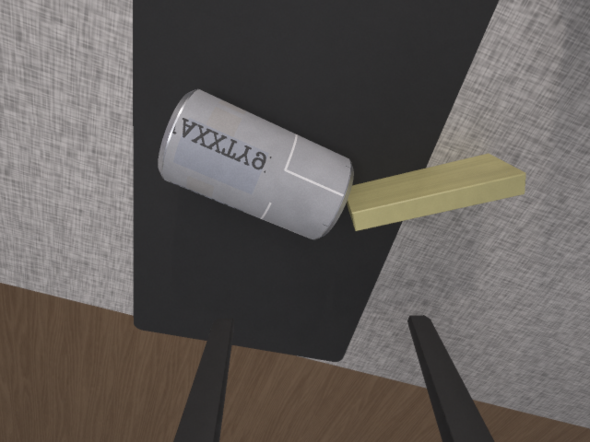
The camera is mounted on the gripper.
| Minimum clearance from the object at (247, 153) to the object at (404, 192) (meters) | 0.011 |
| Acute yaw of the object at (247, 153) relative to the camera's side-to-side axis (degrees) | 25 |
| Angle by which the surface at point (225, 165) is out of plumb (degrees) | 81 |
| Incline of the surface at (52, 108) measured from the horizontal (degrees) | 0 |
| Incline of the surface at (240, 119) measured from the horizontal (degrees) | 68 |
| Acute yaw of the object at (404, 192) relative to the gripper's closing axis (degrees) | 14 |
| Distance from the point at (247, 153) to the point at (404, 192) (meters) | 0.118 |
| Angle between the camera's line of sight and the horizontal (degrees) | 62 |
